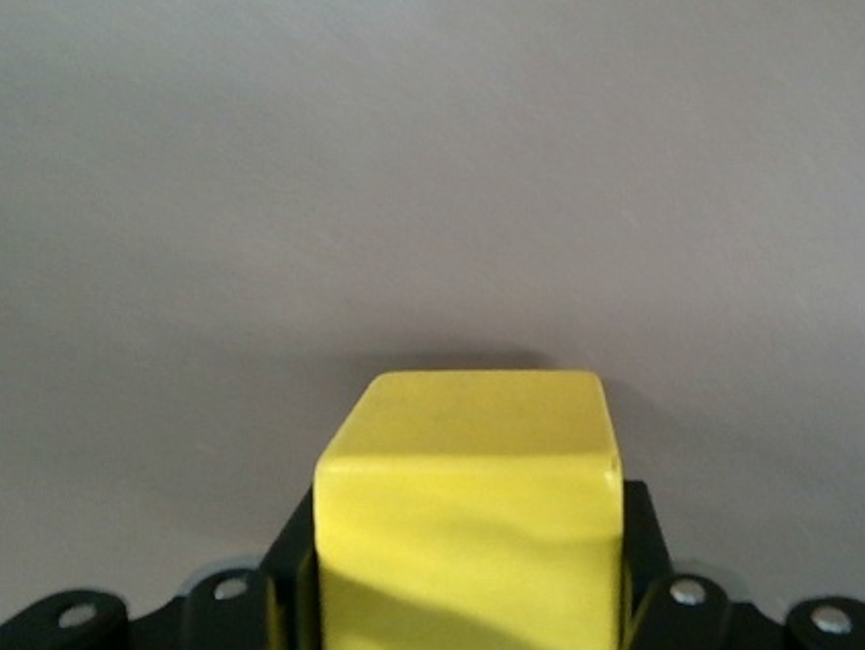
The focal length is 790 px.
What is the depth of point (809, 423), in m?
0.187
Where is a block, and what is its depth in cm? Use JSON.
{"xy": [466, 484], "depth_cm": 12.1}
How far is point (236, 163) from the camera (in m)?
0.182
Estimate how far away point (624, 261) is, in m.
0.184
